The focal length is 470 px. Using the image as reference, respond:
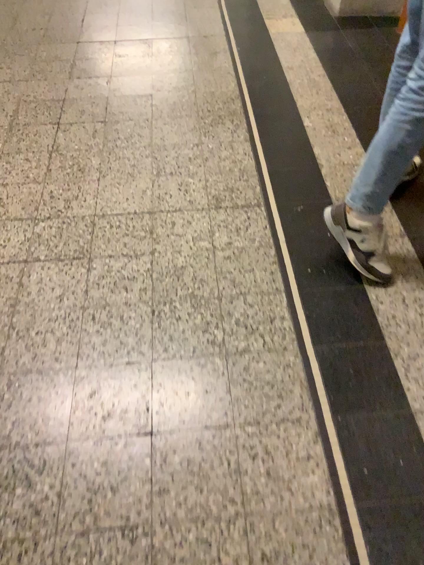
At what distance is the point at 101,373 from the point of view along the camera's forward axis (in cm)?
124

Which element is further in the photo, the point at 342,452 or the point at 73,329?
the point at 73,329

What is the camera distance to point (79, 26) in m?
2.71

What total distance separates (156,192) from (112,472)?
3.30 feet

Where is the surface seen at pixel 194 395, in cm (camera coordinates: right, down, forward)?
(-4, 30, 120)

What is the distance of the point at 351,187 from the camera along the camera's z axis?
1384 mm

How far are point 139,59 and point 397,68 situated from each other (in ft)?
4.96

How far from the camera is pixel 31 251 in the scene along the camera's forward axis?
154 centimetres

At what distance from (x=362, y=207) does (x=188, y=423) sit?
0.76 metres

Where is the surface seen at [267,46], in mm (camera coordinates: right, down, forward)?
(304, -1247, 2537)

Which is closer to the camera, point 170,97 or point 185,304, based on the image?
point 185,304

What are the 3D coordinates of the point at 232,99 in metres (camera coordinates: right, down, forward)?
(0.10, -0.82, 2.18)

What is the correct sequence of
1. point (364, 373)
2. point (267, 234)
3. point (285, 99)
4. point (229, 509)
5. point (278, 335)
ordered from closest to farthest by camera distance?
point (229, 509)
point (364, 373)
point (278, 335)
point (267, 234)
point (285, 99)

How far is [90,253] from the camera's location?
153 centimetres

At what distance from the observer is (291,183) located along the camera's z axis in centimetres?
176

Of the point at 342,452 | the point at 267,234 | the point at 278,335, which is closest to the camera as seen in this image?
the point at 342,452

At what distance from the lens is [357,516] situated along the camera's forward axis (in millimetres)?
1012

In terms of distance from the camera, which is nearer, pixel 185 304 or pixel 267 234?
pixel 185 304

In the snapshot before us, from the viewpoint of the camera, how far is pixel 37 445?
1120 millimetres

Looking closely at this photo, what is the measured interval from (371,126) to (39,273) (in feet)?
4.84

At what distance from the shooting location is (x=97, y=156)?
188cm

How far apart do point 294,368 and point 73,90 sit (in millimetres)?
1749

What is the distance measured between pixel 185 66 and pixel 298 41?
2.17 ft
